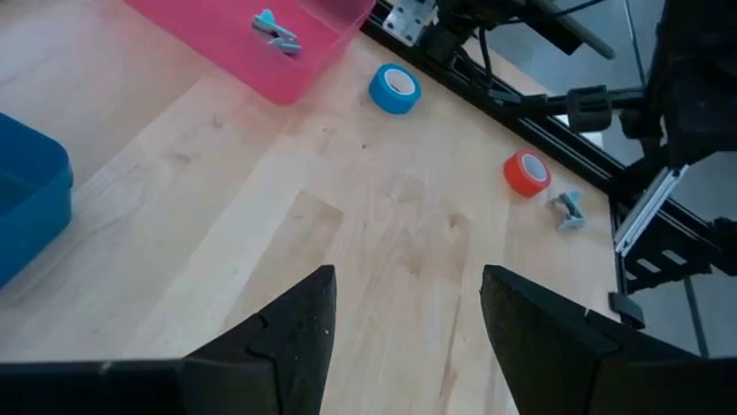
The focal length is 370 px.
Which is horizontally closer to the image's left edge, the red tape at (526, 173) or the blue tape at (395, 89)? the blue tape
Which way should a wrist camera swing, right or left, to re-center its view from the blue tape at (395, 89) to the red tape at (526, 173)? right
